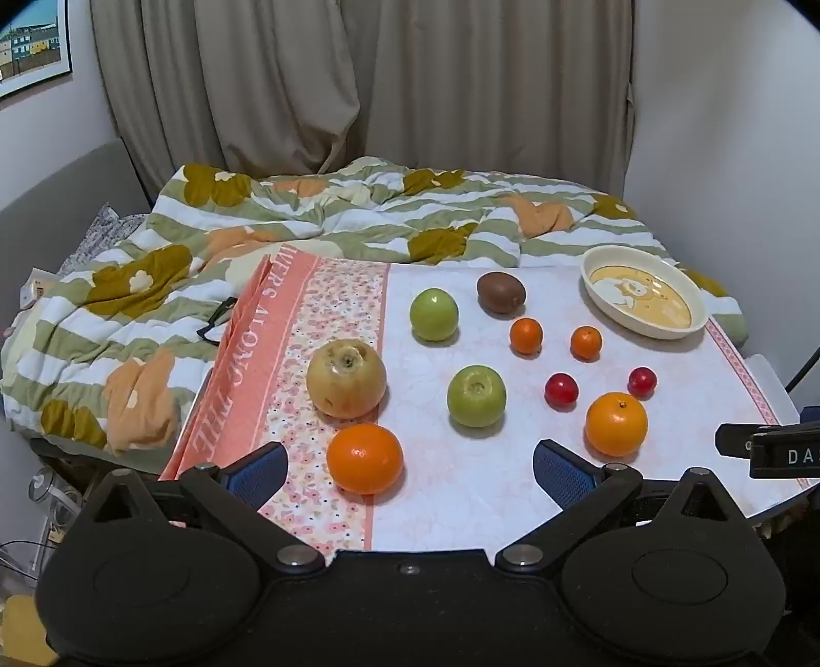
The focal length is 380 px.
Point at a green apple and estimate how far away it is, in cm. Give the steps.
Location: (476, 392)
Edge pixels: (476, 365), (476, 427)
Apparent span = 427 - 365 = 62 px
True span ≈ 5.2 cm
Distance = focal length × true span / apparent span = 380 × 5.2 / 62 = 31.9 cm
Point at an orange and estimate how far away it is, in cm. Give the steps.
Location: (365, 459)
Edge pixels: (326, 459), (403, 459)
Apparent span = 403 - 326 = 77 px
True span ≈ 5.8 cm
Distance = focal length × true span / apparent span = 380 × 5.8 / 77 = 28.6 cm
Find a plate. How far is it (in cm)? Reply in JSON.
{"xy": [647, 295], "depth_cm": 47.0}
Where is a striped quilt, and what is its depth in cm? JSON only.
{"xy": [106, 367], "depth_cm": 66.1}
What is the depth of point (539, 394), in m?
0.360
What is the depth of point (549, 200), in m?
1.078
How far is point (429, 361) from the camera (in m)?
0.397
